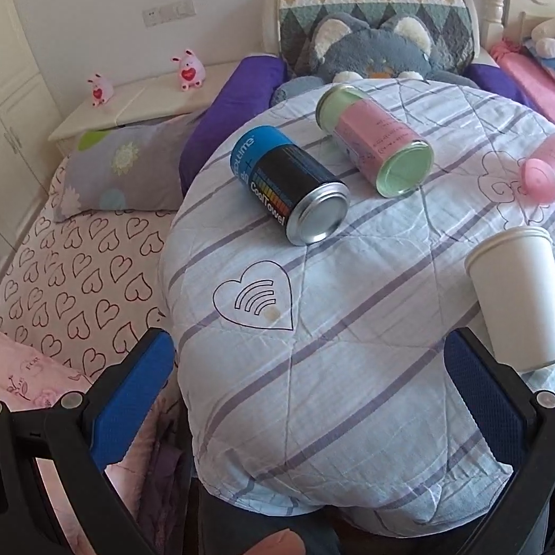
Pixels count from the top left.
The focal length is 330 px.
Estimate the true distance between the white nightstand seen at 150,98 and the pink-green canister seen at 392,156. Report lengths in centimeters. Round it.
124 centimeters.
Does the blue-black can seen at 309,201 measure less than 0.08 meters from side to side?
Yep.
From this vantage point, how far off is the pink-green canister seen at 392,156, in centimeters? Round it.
28 centimeters.
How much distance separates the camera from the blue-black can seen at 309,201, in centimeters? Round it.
25 centimeters.
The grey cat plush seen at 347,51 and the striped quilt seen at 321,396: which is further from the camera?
The grey cat plush.
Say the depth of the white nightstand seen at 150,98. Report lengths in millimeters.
1156 millimeters.
